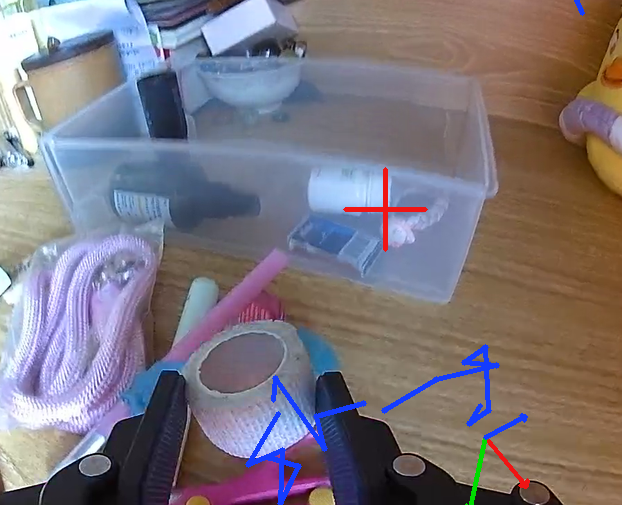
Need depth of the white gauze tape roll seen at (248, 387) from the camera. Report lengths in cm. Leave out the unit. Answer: 11.5
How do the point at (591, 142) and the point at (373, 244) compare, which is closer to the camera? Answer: point at (373, 244)
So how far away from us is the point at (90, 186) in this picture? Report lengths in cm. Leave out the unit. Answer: 23.8
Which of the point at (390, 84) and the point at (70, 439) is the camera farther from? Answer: point at (390, 84)
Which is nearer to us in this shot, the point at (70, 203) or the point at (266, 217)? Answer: point at (266, 217)
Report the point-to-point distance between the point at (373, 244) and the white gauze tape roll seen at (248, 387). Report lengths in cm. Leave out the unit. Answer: 11.1
